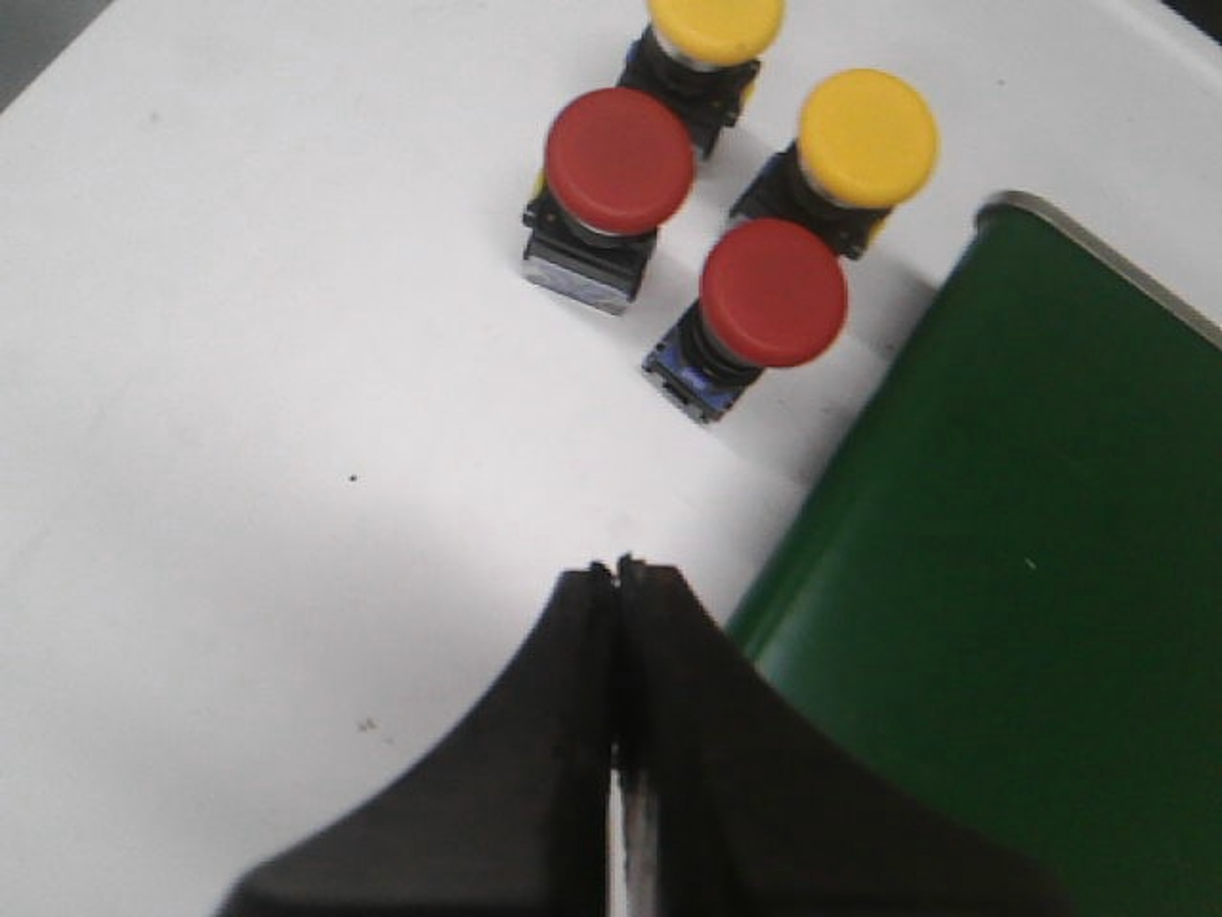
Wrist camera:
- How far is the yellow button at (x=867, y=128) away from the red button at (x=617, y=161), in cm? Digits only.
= 6.9
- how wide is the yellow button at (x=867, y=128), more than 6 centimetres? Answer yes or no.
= No
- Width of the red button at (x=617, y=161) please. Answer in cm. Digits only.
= 3.8
